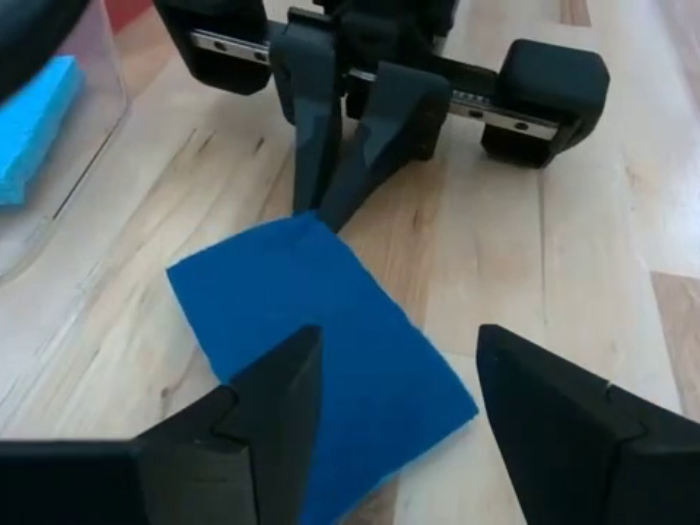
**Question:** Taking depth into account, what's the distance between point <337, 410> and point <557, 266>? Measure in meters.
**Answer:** About 0.108 meters.

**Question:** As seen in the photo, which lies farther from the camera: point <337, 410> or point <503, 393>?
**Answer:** Point <337, 410>.

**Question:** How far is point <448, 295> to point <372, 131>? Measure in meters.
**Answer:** About 0.072 meters.

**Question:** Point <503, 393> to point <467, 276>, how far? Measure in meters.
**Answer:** About 0.098 meters.

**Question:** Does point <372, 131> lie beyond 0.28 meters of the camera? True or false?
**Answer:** False.

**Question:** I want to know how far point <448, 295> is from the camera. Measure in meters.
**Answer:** About 0.179 meters.

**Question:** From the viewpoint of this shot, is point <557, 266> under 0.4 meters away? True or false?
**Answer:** True.

